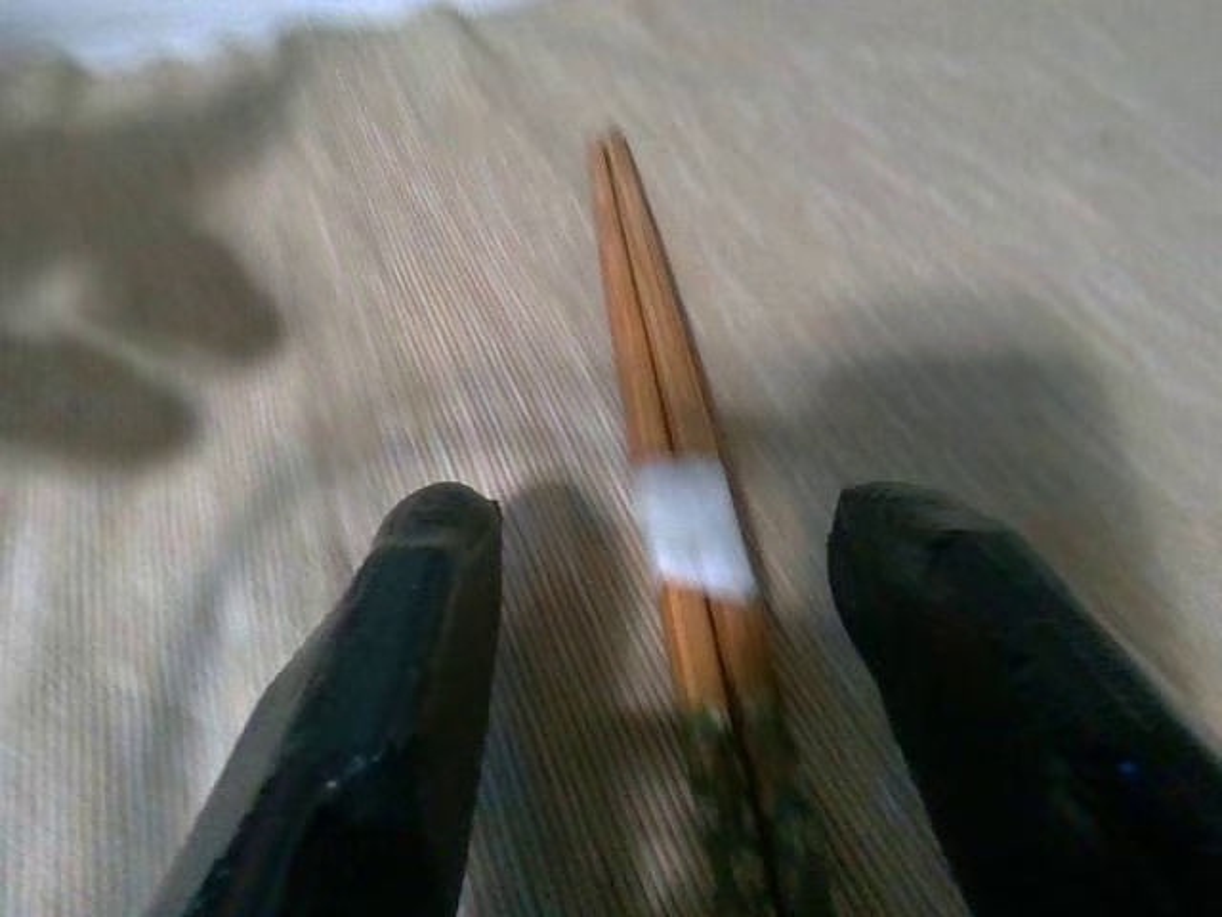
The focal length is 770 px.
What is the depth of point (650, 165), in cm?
17.5
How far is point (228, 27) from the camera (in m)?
0.240
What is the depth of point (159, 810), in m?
0.095
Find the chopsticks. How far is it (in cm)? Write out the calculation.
Position in the image: (673, 501)
Edges: (644, 537), (742, 518)
Apparent span = sqrt((742 - 644)**2 + (537 - 518)**2) = 100 px
Real span ~ 1.5 cm
Depth = focal length * real span / apparent span = 770 * 1.5 / 100 = 11.6 cm
